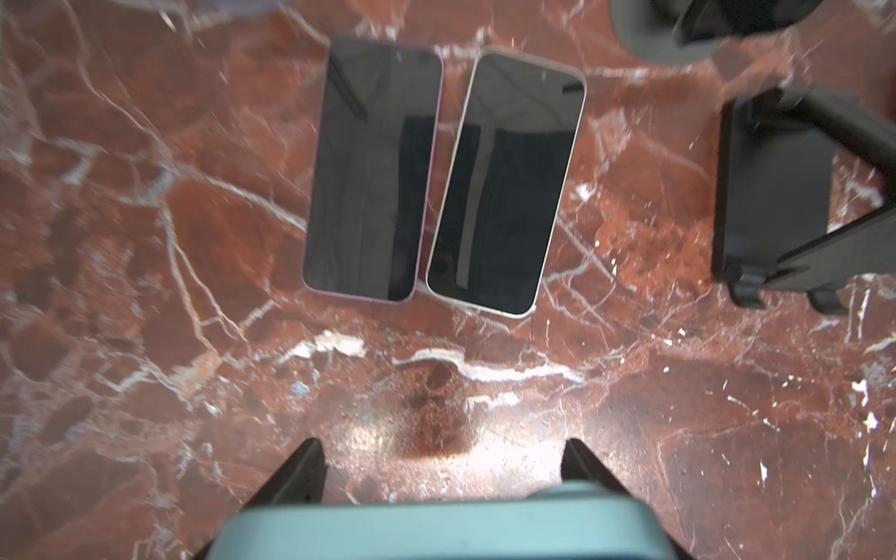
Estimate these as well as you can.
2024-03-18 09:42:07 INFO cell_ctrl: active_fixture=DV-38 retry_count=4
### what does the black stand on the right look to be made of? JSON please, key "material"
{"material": "plastic"}

### Measure the width of the silver-edged phone at 507,182 from the image. I need it in centimetres. Digits only.
7.0

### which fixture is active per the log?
The active fixture is DV-38.

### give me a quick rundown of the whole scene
Two phones lie side by side with dark screens, one with a purple edge and one with a silver edge. A black stand is off to the right, with a grey round-based item partly cut off above it. The gripper's dark fingers and pale teal body show at the bottom.

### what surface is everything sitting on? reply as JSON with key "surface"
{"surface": "polished reddish-brown marble-look top with white veins"}

### open gripper how much for the purple-edged phone at 371,169? I need it in centimetres. Digits only.
6.9

